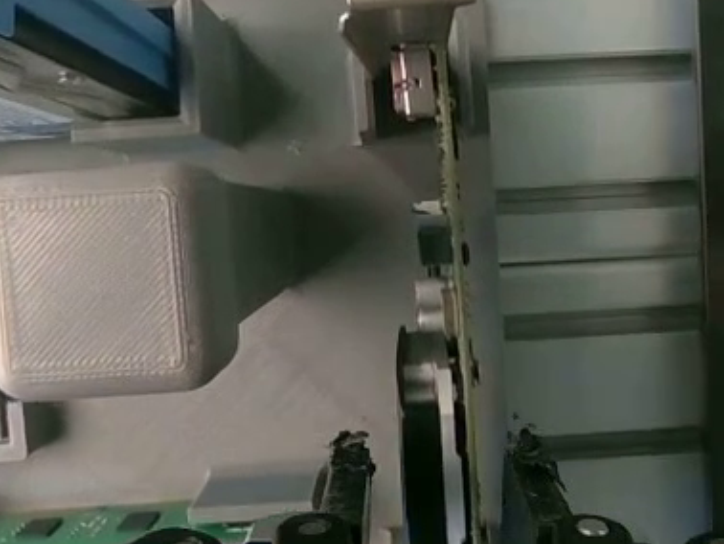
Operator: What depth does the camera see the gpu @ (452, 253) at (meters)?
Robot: Estimated at 0.155 m.
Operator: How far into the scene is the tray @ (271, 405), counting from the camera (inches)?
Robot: Looks like 9.4 in.
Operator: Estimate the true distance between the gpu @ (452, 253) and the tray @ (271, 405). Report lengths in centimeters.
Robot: About 10.6 cm, straight-line.
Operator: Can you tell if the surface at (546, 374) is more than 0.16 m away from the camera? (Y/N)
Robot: Y
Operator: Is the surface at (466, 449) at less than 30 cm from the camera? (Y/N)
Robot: Y
